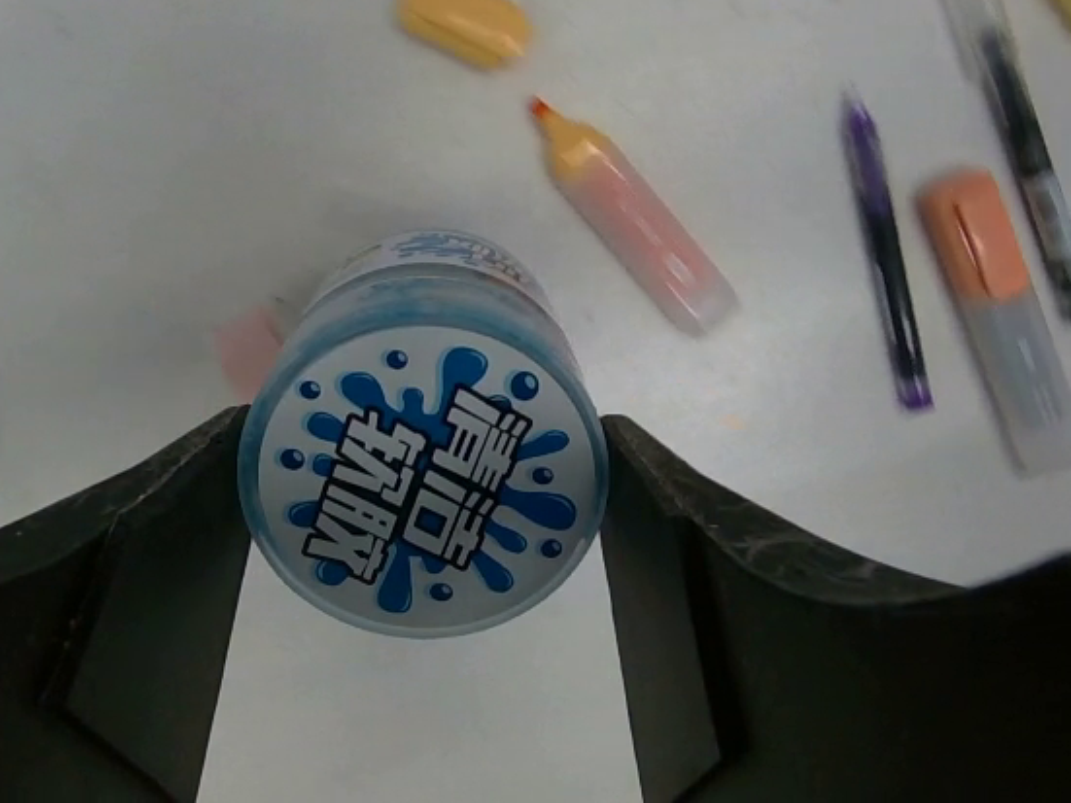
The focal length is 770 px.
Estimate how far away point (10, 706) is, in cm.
6.5
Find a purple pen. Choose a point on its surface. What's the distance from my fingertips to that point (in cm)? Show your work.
Where the fingertips would meet: pixel (428, 429), depth ~ 14.9 cm
Purple pen: pixel (865, 156), depth ~ 26.8 cm
Ahead = object depth - fingertip depth = 26.8 - 14.9 = 11.9 cm
Right of the fingertips ~ 15.0 cm
Down from the fingertips ~ -8.3 cm
Total distance = sqrt(ahead**2 + right**2 + down**2) = sqrt(11.9**2 + 15.0**2 + (-8.3)**2) = 20.9 cm
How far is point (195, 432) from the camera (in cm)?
13.0
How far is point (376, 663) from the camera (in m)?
0.32
